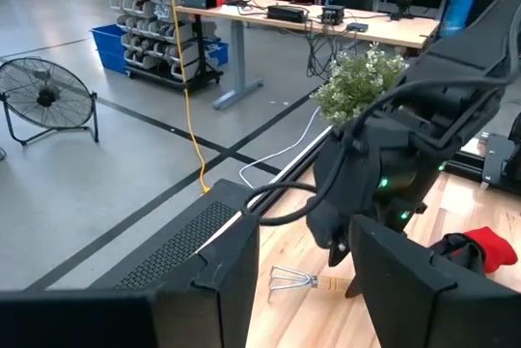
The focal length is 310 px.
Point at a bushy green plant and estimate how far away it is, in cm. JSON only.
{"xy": [365, 73], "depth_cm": 52.7}
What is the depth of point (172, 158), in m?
2.16
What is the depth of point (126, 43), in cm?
303.2
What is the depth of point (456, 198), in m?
0.57
